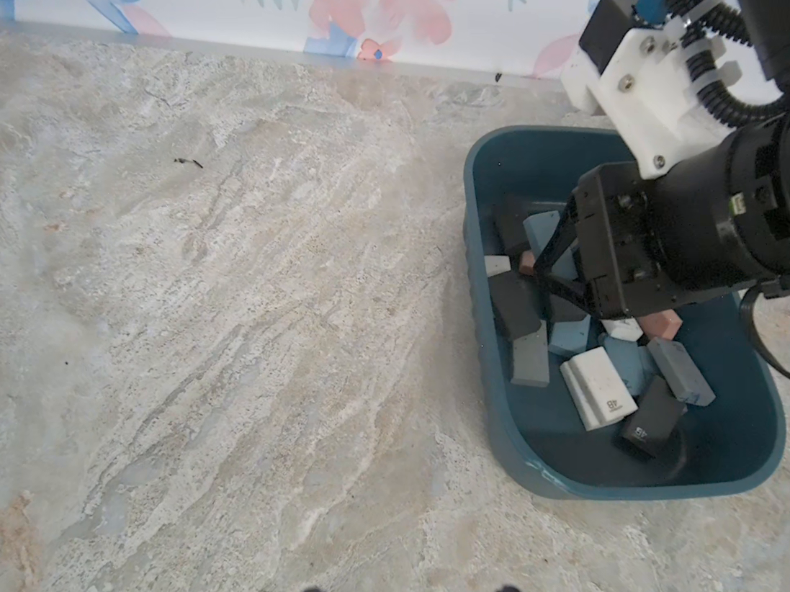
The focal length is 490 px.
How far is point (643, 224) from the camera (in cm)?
22.8
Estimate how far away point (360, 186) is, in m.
0.39
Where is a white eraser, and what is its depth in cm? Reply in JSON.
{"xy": [632, 334], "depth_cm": 33.1}
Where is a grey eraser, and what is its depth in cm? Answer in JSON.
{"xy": [685, 379], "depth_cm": 30.3}
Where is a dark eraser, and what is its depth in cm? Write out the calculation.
Pixel: (512, 304)
Endpoints: (499, 274), (526, 336)
Size in pixels = √((526 - 499)² + (336 - 274)²) = 68 px
Actual size ≈ 4.5 cm
Depth = focal length × actual size / size in pixels = 490 × 4.5 / 68 = 32.4 cm
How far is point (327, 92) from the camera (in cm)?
43.5
